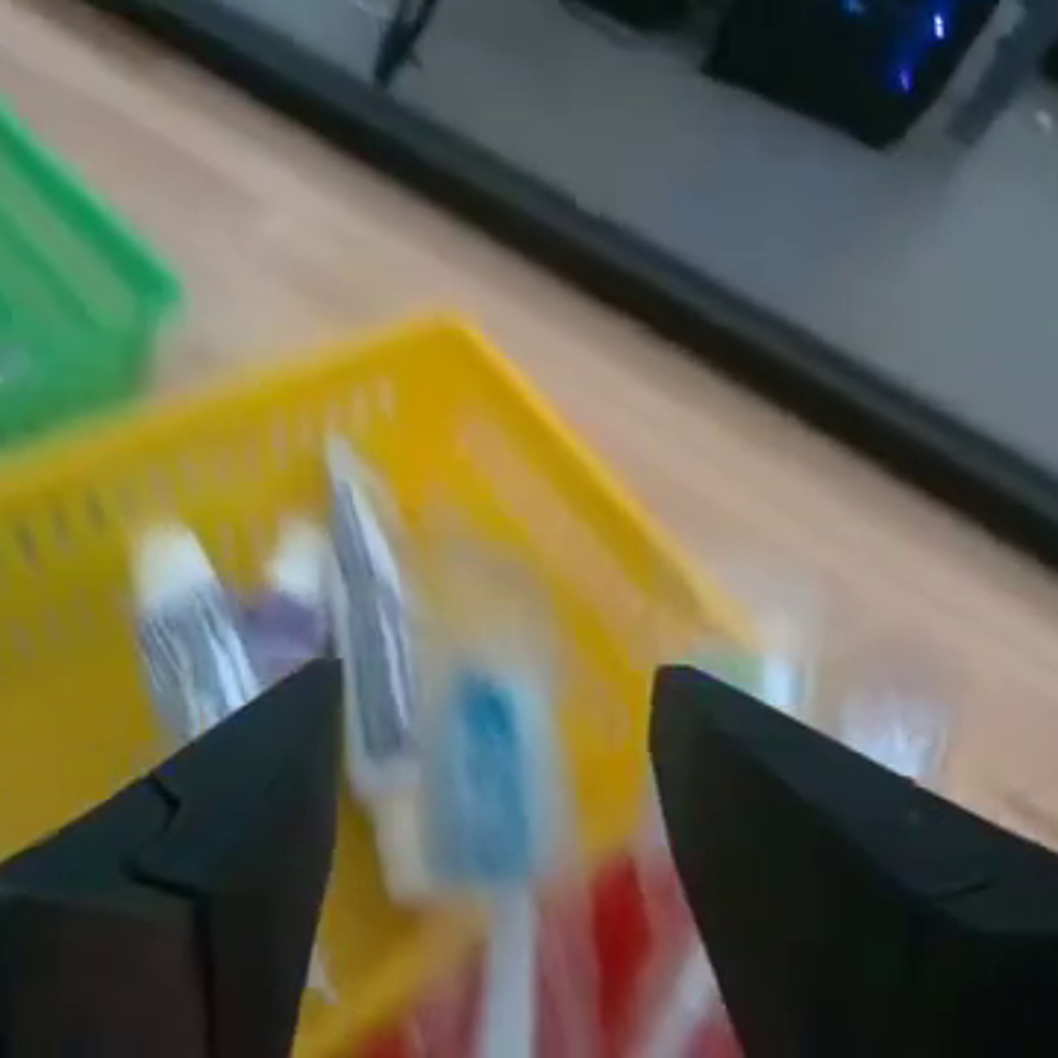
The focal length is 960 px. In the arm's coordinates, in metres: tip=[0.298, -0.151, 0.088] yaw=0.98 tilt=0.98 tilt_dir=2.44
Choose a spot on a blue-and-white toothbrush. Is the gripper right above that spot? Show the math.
Blue-and-white toothbrush: pixel (483, 771)
Going straight down, the gripper lands at: (468, 787)
Gap right in the picture ≈ 0.002 m
Gap up in the picture ≈ 0.003 m
Picture right, in the arm's axes = (cos(yaw), sin(yaw)) = (cos(0.98), sin(0.98)) = (0.557, 0.830)
Picture up, in the arm's axes = (-sin(yaw), cos(yaw)) = (-0.830, 0.557)
Move = gap right × picture right + gap up × picture up = 0.002 × (0.557, 0.830) + 0.003 × (-0.830, 0.557) = (-0.001, 0.003) m
New position = tip + move = (0.298, -0.151) + (-0.001, 0.003) = (0.297, -0.148) m
Distance to move = √((-0.001)² + 0.003²) = 0.003 m
Lined up (within 0.02 m)? 0.003 < 0.02, so yes
